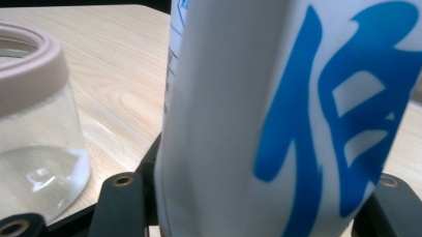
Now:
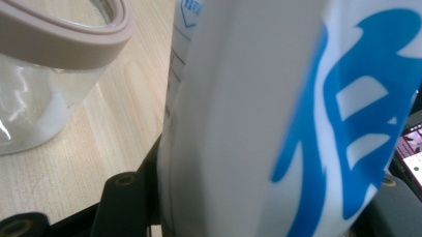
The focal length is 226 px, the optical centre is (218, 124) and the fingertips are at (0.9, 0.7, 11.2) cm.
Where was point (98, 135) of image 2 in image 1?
[127, 163]
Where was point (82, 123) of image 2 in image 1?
[105, 160]
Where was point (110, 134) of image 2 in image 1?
[137, 157]
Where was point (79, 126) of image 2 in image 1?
[104, 164]
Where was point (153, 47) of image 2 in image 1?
[135, 71]
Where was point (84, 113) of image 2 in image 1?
[97, 148]
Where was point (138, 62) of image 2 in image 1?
[128, 90]
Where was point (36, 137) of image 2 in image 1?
[74, 189]
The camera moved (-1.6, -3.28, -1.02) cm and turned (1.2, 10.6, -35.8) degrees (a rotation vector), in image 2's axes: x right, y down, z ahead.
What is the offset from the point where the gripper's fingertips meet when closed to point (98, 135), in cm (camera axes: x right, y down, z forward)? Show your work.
Match in image 1: (127, 163)
Lens distortion: small
With the camera's turn undone = (127, 163) rotated by (-1.2, -10.6, 35.8) degrees = (68, 91)
Shift in y = 91 - 135 = -44 px
Pixels from centre = 91 - 124 = -33 px
Depth = (focal length * move down - pixels from centre * move ahead) / shift = (226 * (-3.28) - (-33) * (-1.02)) / (-44) = (-741.28 - 33.66) / (-44) = -774.94 / (-44) = 17.6 cm
Right of the camera = (x - centre x) * depth / focal length = (98 - 218) * 17.6 / 226 = -9.3 cm
Down from the camera = (y - centre y) * depth / focal length = (135 - 124) * 17.6 / 226 = 0.9 cm
From the fingertips = (right, down, depth) - fingertips = (-9.3, 0.9, 17.6) - (0.9, 0.7, 11.2) = (-10.2, 0.2, 6.4) cm
Between the fingers? no
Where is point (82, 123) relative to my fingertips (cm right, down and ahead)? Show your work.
Match in image 1: (105, 160)
Lens distortion: small
With the camera's turn undone = (105, 160) rotated by (-1.2, -10.6, 35.8) degrees = (48, 73)
Shift in y = 73 - 123 = -50 px
Pixels from centre = 73 - 124 = -51 px
Depth = (focal length * move down - pixels from centre * move ahead) / shift = (226 * (-3.28) - (-51) * (-1.02)) / (-50) = (-741.28 - 52.02) / (-50) = -793.3 / (-50) = 15.9 cm
Right of the camera = (x - centre x) * depth / focal length = (82 - 218) * 15.9 / 226 = -9.6 cm
Down from the camera = (y - centre y) * depth / focal length = (123 - 124) * 15.9 / 226 = -0.1 cm
From the fingertips = (right, down, depth) - fingertips = (-9.6, -0.1, 15.9) - (0.9, 0.7, 11.2) = (-10.5, -0.8, 4.7) cm
Between the fingers? no
